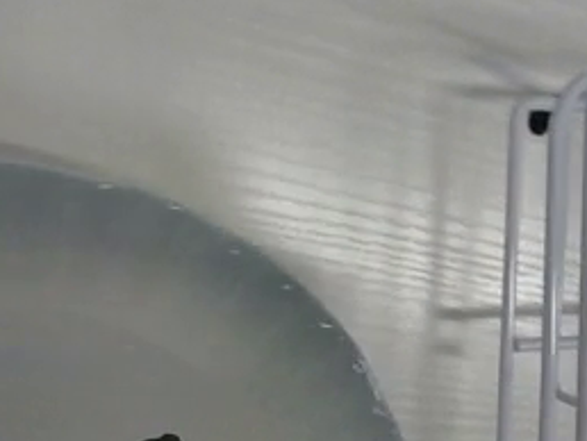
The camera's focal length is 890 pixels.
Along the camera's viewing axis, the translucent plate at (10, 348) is 21.6 centimeters out.
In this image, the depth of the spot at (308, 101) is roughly 22.9 centimeters.
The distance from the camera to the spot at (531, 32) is 24.1 centimeters.
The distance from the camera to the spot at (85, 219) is 20.6 centimeters.
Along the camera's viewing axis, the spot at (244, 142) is 22.7 centimeters out.
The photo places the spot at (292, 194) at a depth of 23.0 centimeters.
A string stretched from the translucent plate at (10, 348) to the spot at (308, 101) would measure 9.1 centimeters.
